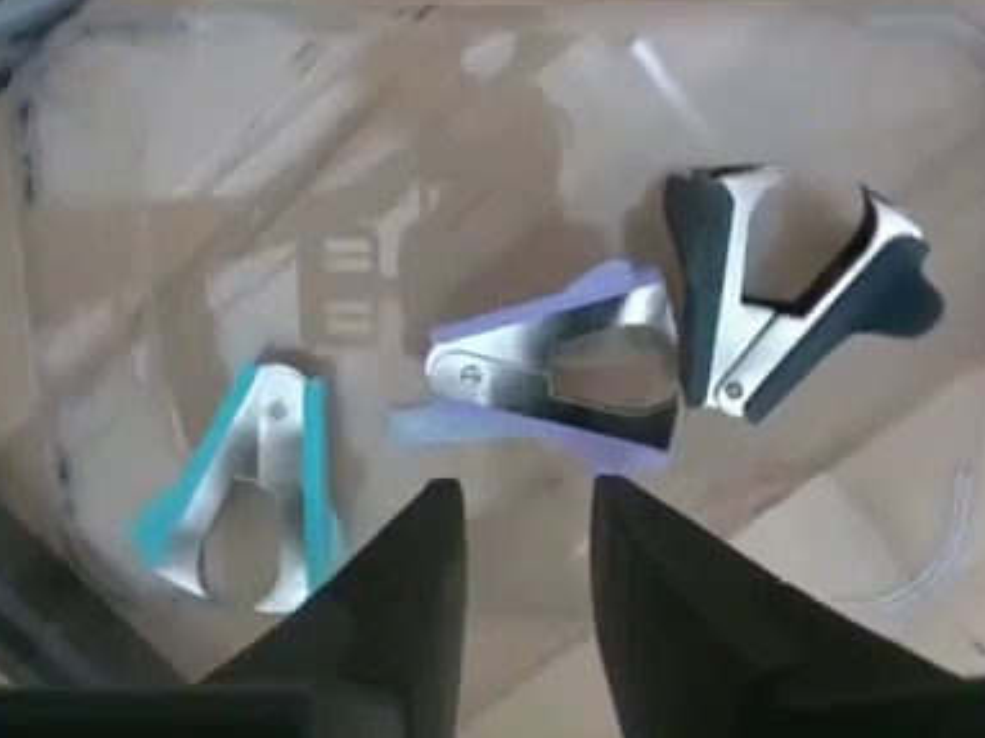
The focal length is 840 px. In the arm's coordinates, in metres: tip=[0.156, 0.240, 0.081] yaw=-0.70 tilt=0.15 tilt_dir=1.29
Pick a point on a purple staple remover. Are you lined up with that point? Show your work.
Purple staple remover: at (497, 402)
Spot straight below the gripper: (522, 375)
Gap right in the picture ≈ -0.006 m
Gap up in the picture ≈ -0.007 m
Picture right, in the arm's axes = (cos(yaw), sin(yaw)) = (cos(-0.70), sin(-0.70)) = (0.765, -0.644)
Picture up, in the arm's axes = (-sin(yaw), cos(yaw)) = (0.644, 0.765)
Move = gap right × picture right + gap up × picture up = -0.006 × (0.765, -0.644) + (-0.007) × (0.644, 0.765) = (-0.009, -0.001) m
Goal = tip + move = (0.156, 0.240) + (-0.009, -0.001) = (0.147, 0.239) m
Distance to move = √((-0.009)² + (-0.001)²) = 0.009 m
Lined up (within 0.02 m)? 0.009 < 0.02, so yes
